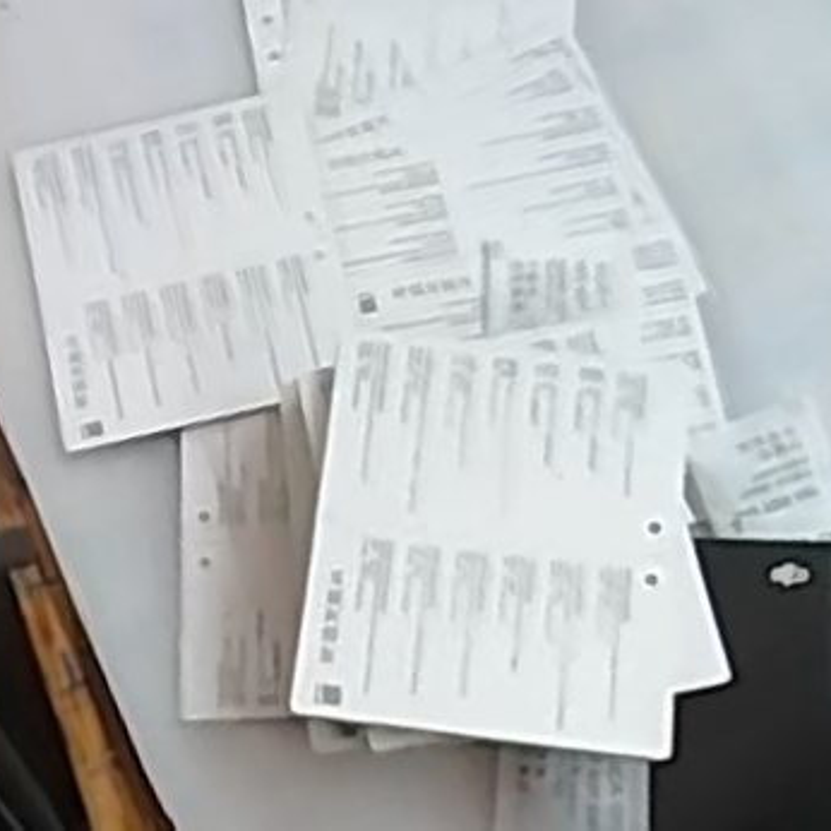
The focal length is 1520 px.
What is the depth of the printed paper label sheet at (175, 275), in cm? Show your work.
Edge pixels: (140, 122), (210, 421)
Actual span ≈ 9.2 cm
Span in pixels = √((210 − 140)² + (421 − 122)²) = 307 px
Depth = focal length × actual span ÷ span in pixels = 1520 × 9.2 ÷ 307 = 45.6 cm
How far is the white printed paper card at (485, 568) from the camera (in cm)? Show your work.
Edge pixels: (516, 350), (470, 737)
Actual span ≈ 9.7 cm
Span in pixels = √((516 − 470)² + (737 − 350)²) = 390 px
Depth = focal length × actual span ÷ span in pixels = 1520 × 9.7 ÷ 390 = 37.8 cm
